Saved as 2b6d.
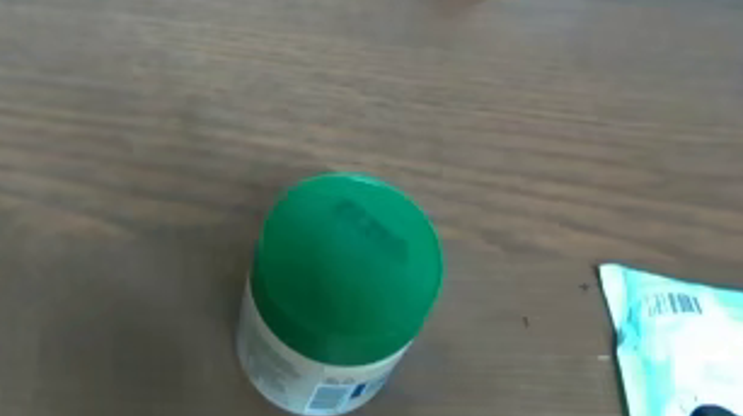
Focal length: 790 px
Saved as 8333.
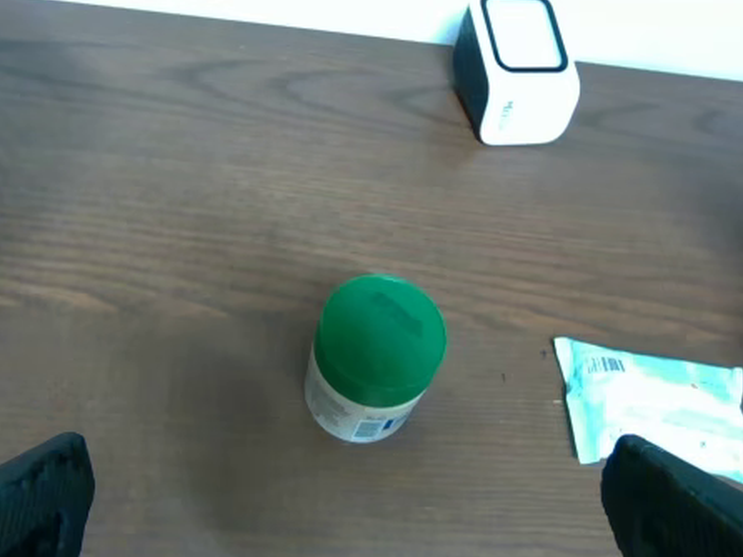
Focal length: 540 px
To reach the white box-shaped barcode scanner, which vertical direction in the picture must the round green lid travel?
up
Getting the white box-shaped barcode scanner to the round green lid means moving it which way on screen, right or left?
left
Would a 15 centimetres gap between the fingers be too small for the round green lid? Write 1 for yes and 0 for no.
0
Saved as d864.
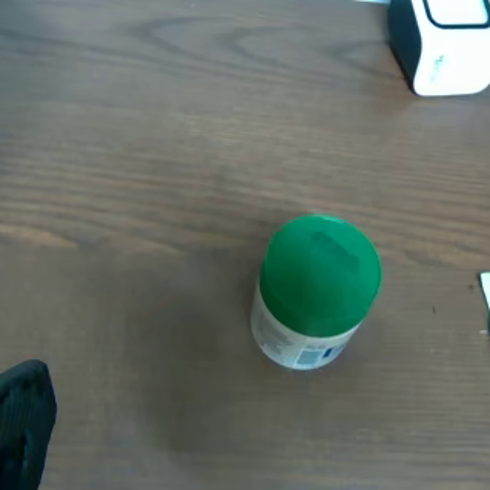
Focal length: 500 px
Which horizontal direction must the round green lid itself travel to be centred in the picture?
left
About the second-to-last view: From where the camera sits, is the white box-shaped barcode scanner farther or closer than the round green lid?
farther
